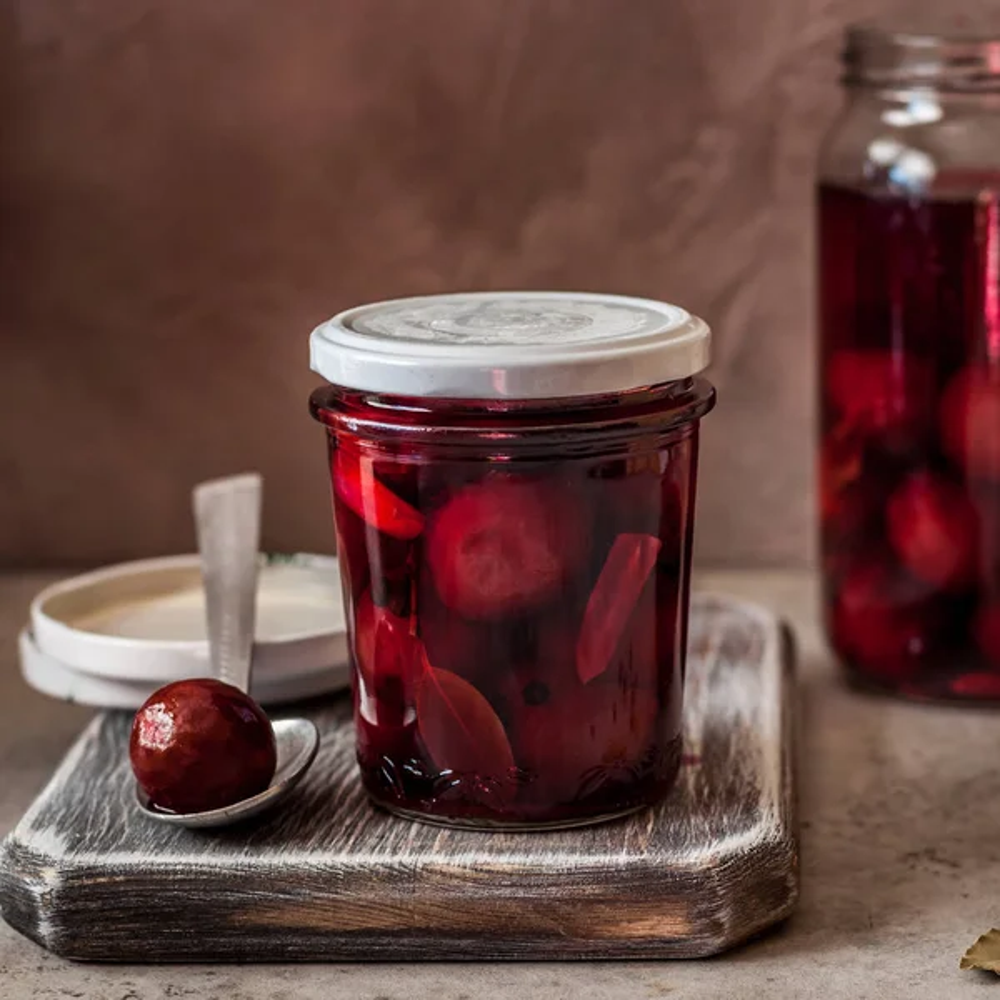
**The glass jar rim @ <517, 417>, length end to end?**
0.081 m

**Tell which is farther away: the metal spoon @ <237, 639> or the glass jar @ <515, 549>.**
the metal spoon

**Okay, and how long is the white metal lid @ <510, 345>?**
0.081 m

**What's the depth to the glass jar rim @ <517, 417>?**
0.521 m

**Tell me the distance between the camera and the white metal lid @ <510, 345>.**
0.519 m

